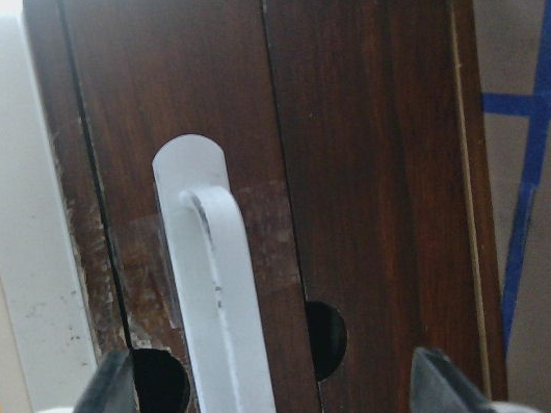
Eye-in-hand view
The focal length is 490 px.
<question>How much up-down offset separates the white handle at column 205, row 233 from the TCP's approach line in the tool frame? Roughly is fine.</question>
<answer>0.04 metres up</answer>
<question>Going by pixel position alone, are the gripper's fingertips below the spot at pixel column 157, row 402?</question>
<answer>no</answer>
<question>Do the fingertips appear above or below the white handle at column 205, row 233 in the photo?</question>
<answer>below</answer>
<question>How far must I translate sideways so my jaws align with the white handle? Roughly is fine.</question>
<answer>0.02 metres to the left</answer>
